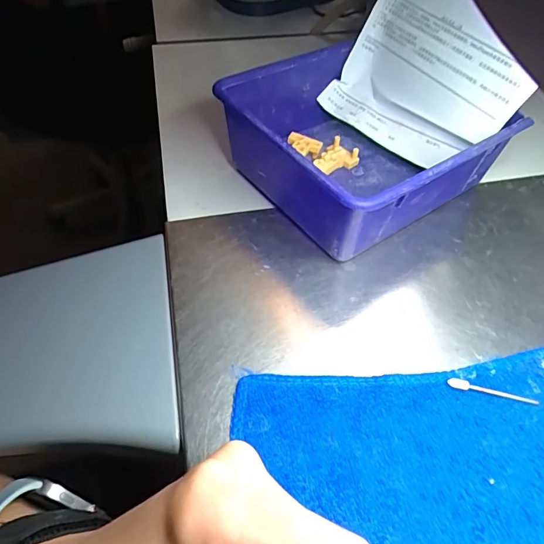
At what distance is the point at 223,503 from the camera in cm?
12.8

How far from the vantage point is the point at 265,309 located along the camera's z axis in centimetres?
26.6

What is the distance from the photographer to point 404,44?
1.106ft

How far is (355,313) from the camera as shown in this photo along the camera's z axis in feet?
0.87

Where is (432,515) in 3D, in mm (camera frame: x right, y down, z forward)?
(74, 112, 196)

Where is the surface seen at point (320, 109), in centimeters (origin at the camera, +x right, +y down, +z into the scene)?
(4.3, -14.1, 37.2)

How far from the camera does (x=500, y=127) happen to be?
0.29 meters

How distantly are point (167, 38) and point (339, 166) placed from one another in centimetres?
30.1

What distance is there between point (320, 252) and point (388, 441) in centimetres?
12.9

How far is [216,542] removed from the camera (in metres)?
0.12

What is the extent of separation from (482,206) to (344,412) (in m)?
0.21

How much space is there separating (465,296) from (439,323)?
0.03 m

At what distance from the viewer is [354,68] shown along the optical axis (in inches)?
14.20

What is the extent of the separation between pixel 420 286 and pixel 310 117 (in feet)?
0.60

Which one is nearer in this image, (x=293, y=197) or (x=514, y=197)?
(x=293, y=197)

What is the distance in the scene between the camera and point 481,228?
12.29 inches

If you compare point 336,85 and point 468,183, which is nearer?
point 468,183

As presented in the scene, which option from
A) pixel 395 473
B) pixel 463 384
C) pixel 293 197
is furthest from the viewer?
pixel 293 197

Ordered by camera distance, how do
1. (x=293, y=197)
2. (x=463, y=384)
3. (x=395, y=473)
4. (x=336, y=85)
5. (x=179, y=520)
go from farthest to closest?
(x=336, y=85) → (x=293, y=197) → (x=463, y=384) → (x=395, y=473) → (x=179, y=520)

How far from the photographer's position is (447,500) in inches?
7.87

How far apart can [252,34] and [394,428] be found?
1.531 ft

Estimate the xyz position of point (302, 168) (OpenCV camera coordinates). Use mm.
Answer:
(18, -61, 251)
